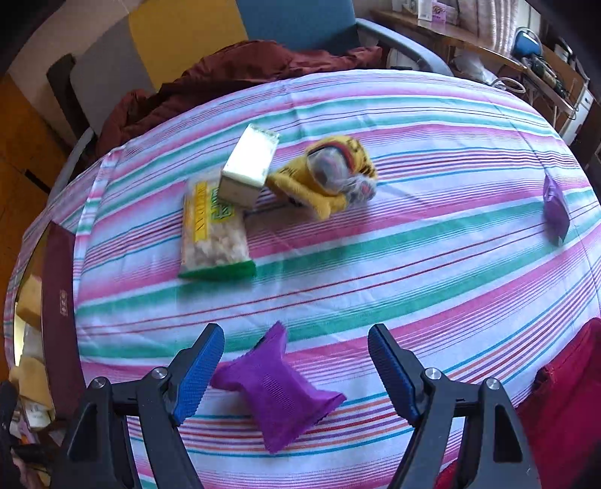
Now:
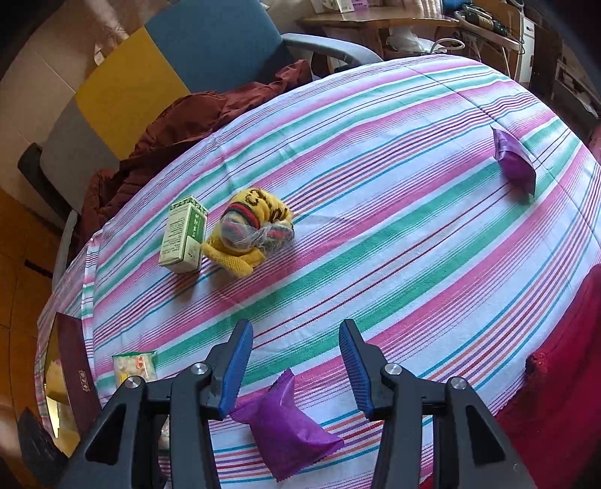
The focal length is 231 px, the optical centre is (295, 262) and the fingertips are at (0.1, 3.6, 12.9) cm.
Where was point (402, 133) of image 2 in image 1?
[472, 146]
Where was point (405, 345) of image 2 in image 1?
[457, 330]
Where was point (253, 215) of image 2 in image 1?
[351, 161]
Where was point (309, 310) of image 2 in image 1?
[376, 274]
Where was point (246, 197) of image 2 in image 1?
[347, 141]
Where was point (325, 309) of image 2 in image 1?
[392, 277]
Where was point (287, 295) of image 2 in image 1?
[354, 253]
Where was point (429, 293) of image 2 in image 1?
[480, 289]
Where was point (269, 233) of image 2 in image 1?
[360, 184]
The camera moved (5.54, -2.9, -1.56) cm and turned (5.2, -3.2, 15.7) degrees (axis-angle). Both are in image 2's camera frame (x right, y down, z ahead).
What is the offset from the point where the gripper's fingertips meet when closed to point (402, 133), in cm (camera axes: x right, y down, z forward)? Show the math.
Same point in image 1: (472, 146)
Lens distortion: too large to triangulate
Estimated depth ≈ 19.3 cm
Right of the camera ≈ 11.1 cm
Down from the camera ≈ -13.3 cm
Offset = (right, down, depth) - fingertips = (11.1, -13.3, 19.3) - (0.1, 3.6, 12.9) = (11.0, -16.9, 6.4) cm
Would closing now pinch that exact spot? no
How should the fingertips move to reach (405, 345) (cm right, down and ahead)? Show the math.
Same point in image 1: (457, 330)
Lens distortion: too large to triangulate
Estimated depth ≈ 13.0 cm
Right of the camera ≈ 7.1 cm
Down from the camera ≈ 5.4 cm
Offset = (right, down, depth) - fingertips = (7.1, 5.4, 13.0) - (0.1, 3.6, 12.9) = (7.0, 1.8, 0.1) cm
Would closing now pinch that exact spot? no
